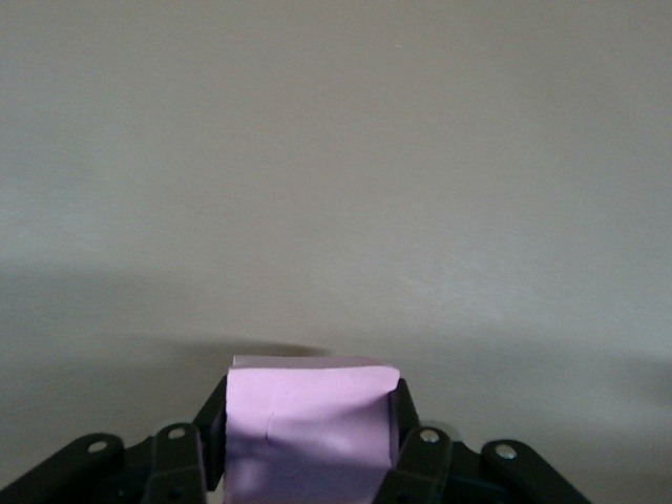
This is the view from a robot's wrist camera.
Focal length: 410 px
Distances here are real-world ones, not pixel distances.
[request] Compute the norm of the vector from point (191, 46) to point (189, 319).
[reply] 0.150 m.
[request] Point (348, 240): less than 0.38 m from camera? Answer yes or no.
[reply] Yes.
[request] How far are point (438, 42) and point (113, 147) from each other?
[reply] 0.203 m.
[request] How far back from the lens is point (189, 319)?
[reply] 0.214 m.
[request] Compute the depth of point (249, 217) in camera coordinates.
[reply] 0.225 m.
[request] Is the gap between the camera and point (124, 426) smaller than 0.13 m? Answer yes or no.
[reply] No.
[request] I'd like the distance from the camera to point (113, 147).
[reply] 0.212 m.
